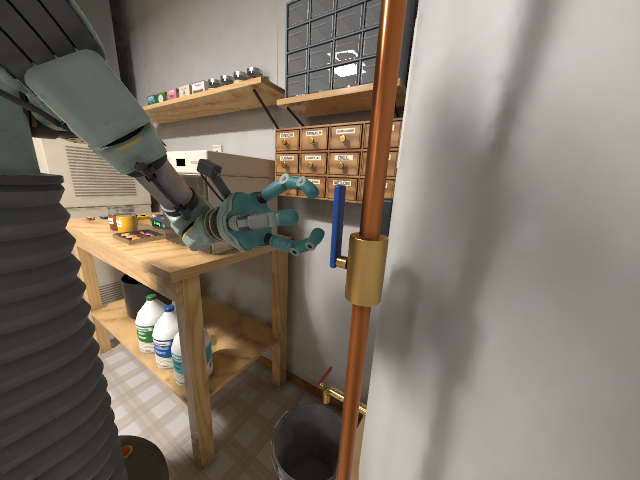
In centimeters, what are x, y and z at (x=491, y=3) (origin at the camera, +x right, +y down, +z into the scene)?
(17.9, -24.7, 23.9)

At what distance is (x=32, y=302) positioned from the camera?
1.223 feet

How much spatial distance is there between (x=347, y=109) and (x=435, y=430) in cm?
95.3

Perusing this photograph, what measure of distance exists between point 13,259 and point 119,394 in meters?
1.38

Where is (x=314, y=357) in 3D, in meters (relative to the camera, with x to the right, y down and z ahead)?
(-0.030, 0.650, 1.265)

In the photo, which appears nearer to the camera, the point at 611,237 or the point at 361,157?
the point at 611,237

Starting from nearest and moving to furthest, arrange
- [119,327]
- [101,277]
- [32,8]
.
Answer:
[32,8] < [119,327] < [101,277]

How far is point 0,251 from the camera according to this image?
1.102 ft

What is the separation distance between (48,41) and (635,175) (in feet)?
1.64

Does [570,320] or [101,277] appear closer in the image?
[570,320]

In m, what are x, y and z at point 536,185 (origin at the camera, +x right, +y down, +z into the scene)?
(0.213, -0.054, 0.225)

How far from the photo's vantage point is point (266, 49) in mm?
1060

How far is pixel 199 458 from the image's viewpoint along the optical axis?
0.94 metres

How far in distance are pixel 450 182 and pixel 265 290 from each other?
125.0 centimetres

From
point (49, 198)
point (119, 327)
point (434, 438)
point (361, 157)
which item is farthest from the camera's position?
point (119, 327)

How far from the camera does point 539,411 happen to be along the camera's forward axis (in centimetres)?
25.1

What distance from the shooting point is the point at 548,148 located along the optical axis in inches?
8.49

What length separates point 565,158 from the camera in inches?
8.23

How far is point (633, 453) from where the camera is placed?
223 mm

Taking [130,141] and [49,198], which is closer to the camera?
[130,141]

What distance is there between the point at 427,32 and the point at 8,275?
71.9 cm

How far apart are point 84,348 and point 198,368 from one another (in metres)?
0.47

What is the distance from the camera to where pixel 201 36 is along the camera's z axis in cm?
126.3
